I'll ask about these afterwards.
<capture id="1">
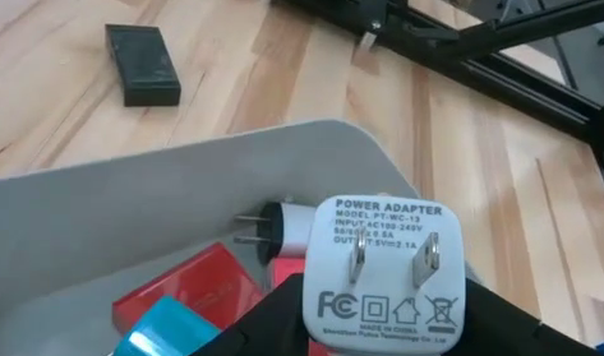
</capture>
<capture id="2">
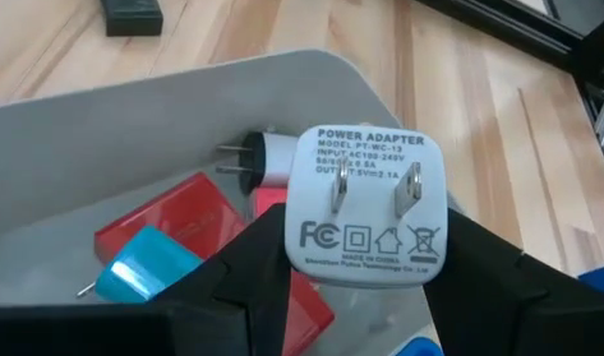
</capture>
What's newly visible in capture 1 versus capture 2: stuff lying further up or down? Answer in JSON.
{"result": "up"}
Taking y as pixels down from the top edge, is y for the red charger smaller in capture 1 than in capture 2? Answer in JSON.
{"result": "no"}
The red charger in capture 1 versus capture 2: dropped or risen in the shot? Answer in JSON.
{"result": "dropped"}
